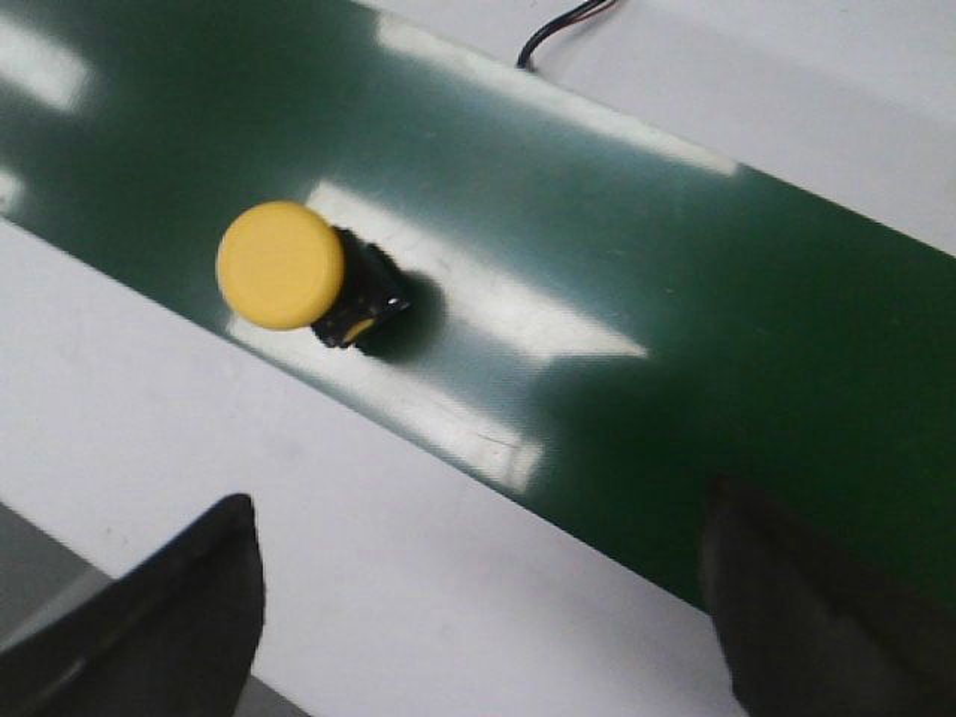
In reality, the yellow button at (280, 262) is 3.5cm wide.
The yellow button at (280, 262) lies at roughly 19.7cm from the camera.
